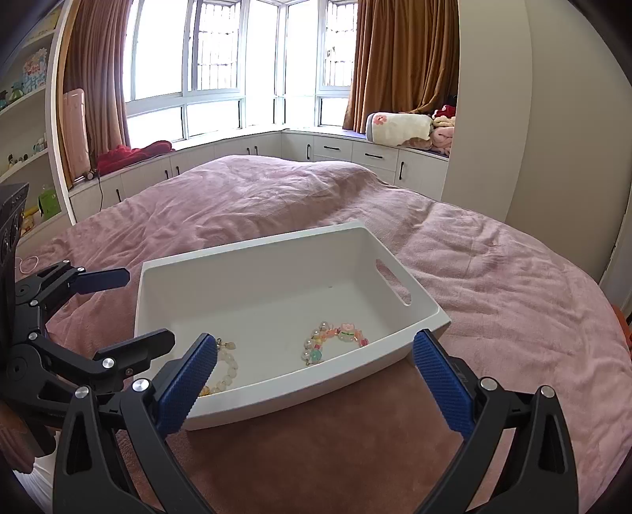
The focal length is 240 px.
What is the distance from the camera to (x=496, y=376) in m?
0.232

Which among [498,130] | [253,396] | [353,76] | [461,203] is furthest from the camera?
[353,76]

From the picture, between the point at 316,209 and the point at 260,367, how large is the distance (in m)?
0.381

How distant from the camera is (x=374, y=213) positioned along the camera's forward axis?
56.4cm

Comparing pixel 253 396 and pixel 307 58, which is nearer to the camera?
pixel 253 396

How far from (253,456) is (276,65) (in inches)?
125.79

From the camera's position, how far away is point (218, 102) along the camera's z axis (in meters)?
1.876

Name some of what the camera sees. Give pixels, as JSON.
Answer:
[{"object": "pastel bracelet", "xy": [333, 341]}, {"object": "hair tie", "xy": [29, 263]}, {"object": "pearl bracelet", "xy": [231, 371]}]

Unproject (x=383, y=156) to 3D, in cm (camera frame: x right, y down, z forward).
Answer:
(47.0, -74.2, 152.9)

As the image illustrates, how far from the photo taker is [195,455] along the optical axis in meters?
0.164

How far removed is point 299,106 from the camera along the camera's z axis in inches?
93.08

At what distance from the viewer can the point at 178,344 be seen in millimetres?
265

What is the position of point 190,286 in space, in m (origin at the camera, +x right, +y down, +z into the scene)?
(-0.150, 0.027, 0.262)

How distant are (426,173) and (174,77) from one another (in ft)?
7.324

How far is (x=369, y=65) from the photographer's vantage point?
4.927ft

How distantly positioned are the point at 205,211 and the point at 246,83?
90.71 inches

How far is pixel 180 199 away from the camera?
0.680 metres

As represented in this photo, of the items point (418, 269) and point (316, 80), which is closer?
point (418, 269)
